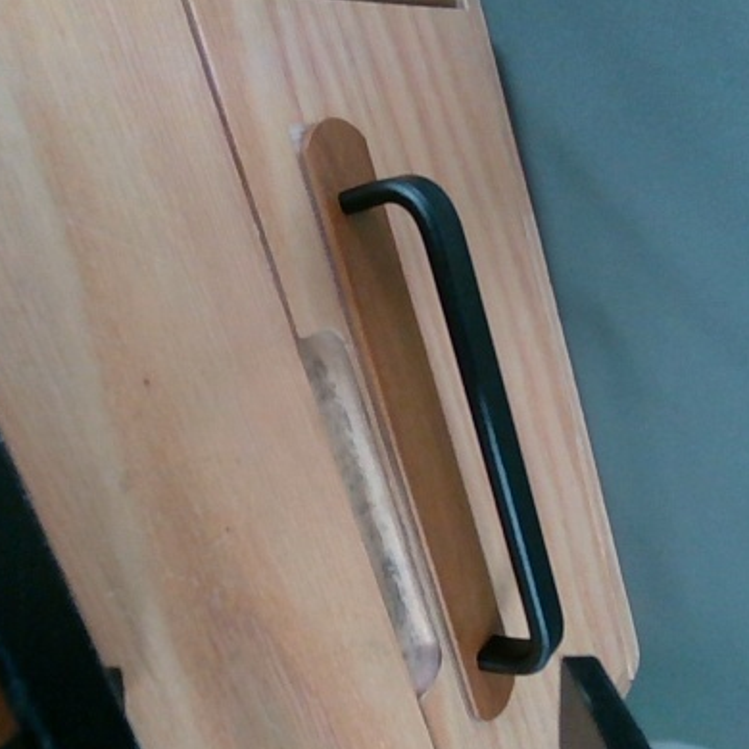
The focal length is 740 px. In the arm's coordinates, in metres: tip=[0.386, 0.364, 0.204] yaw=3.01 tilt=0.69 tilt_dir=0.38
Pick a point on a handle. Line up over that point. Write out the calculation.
Handle: pixel (502, 655)
Spot straight below the gripper: (335, 669)
Gap right in the picture ≈ -0.005 m, after correcting for the viewing angle (in raw pixels, the point is right of the landing spot)
Gap up in the picture ≈ -0.070 m
Picture right, in the arm's axes = (cos(yaw), sin(yaw)) = (cos(3.01), sin(3.01)) = (-0.991, 0.131)
Picture up, in the arm's axes = (-sin(yaw), cos(yaw)) = (-0.131, -0.991)
Move = gap right × picture right + gap up × picture up = -0.005 × (-0.991, 0.131) + (-0.070) × (-0.131, -0.991) = (0.014, 0.069) m
New position = tip + move = (0.386, 0.364) + (0.014, 0.069) = (0.400, 0.433) m
Length of the move = √(0.014² + 0.069²) = 0.070 m
Lined up before moving (within 0.02 m)? 0.070 ≥ 0.02, so no
